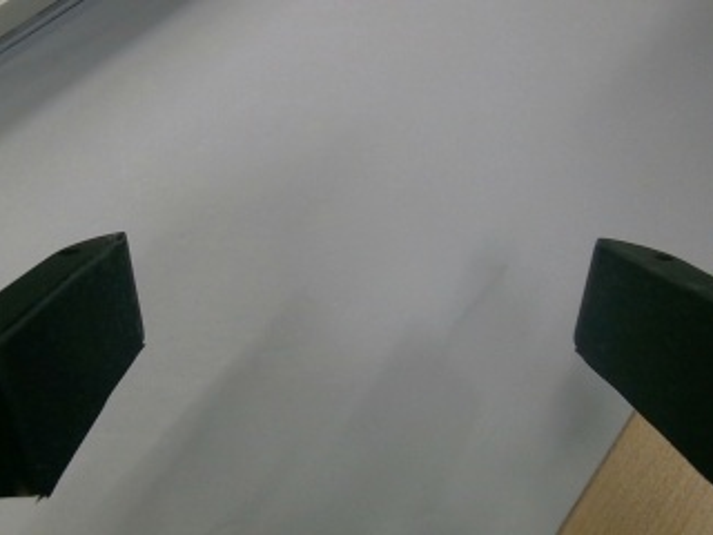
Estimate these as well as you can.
Query: what depth is the spot at (689, 491) at
Measure in cm. Round it.
Result: 11
Query: Does the spot at (509, 105) appear deeper in the image than the spot at (382, 373)? Answer yes or no.
Result: yes
Query: What's the camera's distance to the spot at (562, 342), in cm? Round it.
Result: 13
Query: I need to know if the spot at (613, 255) is closer than 20 cm to the camera. Answer yes or no.
Result: yes
Query: Straight-line distance, the spot at (562, 342) to the spot at (509, 105), in cm? Round it.
Result: 8
Query: At what distance from the camera does the spot at (350, 65) appear, in cm? Round it.
Result: 17
Query: What's the depth to the spot at (364, 406), in cm? Round it.
Result: 12
